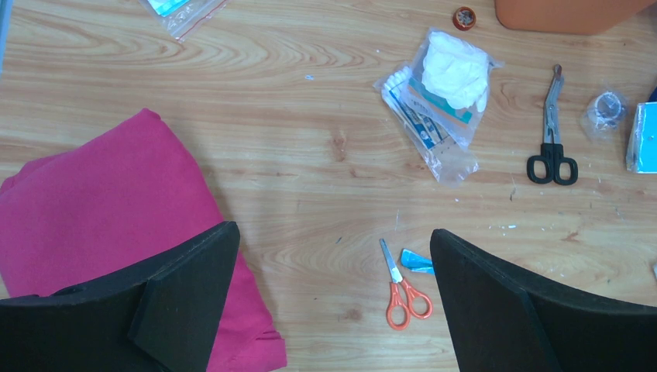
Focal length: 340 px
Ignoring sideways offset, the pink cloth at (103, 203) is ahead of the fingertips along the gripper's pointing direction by 7.2 cm.
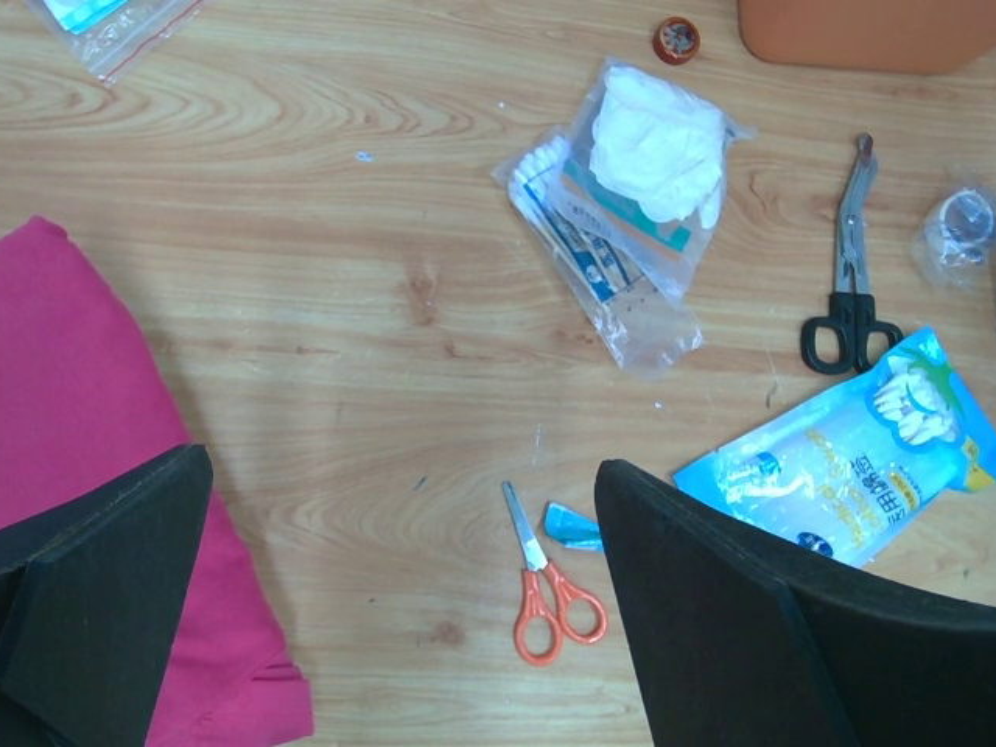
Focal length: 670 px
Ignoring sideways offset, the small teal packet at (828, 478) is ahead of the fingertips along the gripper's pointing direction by 11.0 cm.
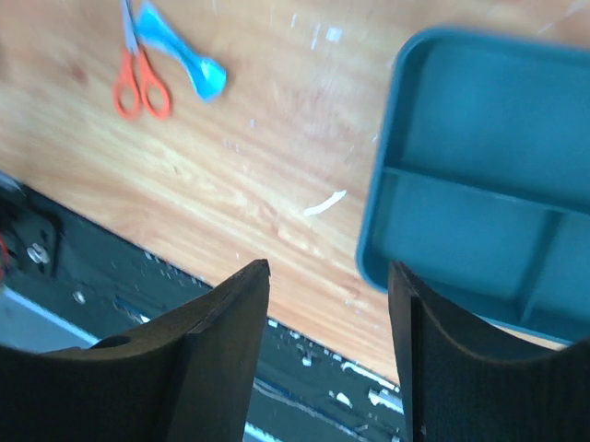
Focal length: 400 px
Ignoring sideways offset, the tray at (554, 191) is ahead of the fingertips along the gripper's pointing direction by 8.1 cm.
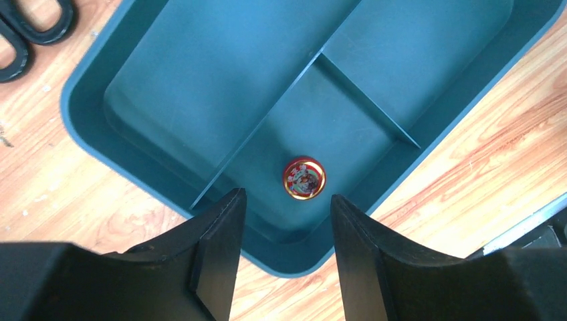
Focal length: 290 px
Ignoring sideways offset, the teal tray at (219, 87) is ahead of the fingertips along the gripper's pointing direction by 5.2 cm.
